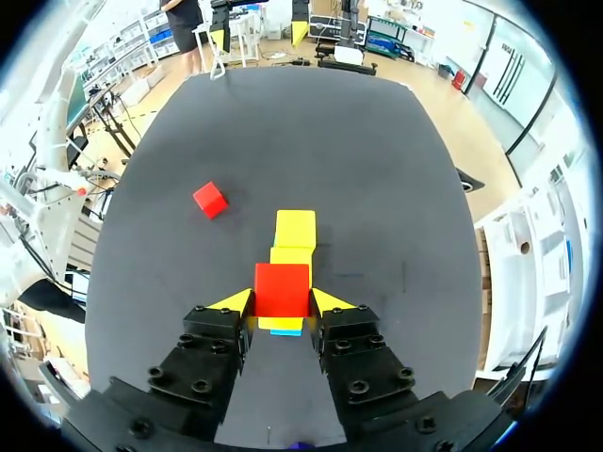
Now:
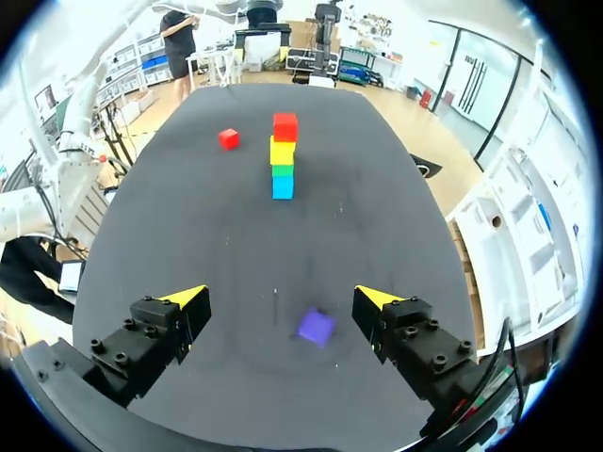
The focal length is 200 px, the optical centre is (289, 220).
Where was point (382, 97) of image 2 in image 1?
[413, 75]
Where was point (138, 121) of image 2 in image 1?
[146, 98]
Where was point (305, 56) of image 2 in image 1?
[330, 24]
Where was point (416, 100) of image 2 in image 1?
[449, 79]
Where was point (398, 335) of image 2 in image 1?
on the gripper
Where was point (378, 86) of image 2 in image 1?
[408, 60]
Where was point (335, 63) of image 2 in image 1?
[363, 33]
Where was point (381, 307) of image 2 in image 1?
on the gripper
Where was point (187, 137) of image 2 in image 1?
[160, 180]
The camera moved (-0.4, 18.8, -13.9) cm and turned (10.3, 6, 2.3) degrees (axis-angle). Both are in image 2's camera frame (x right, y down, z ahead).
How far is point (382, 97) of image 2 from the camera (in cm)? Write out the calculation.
Same point in image 1: (413, 75)
Lens distortion: too large to triangulate
Depth by eye ≈ 273.9 cm
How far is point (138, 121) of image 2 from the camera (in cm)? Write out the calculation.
Same point in image 1: (146, 98)
Lens distortion: too large to triangulate
Depth by eye ≈ 204.1 cm
